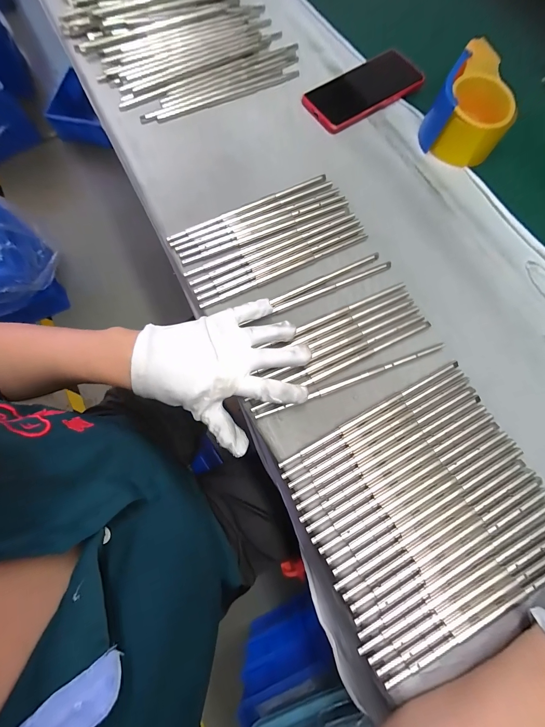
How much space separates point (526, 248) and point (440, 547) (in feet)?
1.121

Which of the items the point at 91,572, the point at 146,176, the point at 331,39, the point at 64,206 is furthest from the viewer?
the point at 64,206

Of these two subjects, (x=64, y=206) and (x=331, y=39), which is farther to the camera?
(x=64, y=206)

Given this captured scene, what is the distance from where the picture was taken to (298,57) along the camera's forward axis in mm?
440

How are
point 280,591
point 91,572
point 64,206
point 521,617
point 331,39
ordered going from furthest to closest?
point 64,206, point 280,591, point 331,39, point 521,617, point 91,572

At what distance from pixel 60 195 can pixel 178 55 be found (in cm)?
128.6

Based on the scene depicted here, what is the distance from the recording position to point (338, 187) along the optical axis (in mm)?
379

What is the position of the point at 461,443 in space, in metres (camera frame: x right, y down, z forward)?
(0.184, 0.078, 0.296)

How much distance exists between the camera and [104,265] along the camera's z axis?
61.95 inches

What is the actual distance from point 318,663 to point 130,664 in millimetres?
637

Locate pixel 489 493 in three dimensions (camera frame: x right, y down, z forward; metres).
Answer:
(0.203, 0.121, 0.284)

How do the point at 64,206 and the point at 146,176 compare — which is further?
the point at 64,206

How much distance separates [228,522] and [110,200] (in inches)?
60.59

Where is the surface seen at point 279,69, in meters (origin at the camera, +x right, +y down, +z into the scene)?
(0.010, -0.424, 0.438)

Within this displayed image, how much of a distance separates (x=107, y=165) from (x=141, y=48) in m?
1.119

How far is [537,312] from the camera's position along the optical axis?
33.9 cm

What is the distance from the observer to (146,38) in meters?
0.430

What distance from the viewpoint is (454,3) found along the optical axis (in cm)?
57.3

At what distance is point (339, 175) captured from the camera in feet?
1.261

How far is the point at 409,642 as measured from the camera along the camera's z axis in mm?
252

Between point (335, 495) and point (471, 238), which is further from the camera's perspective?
point (471, 238)

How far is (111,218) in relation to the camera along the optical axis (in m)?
1.450

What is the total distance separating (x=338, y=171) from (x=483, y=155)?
0.609 ft
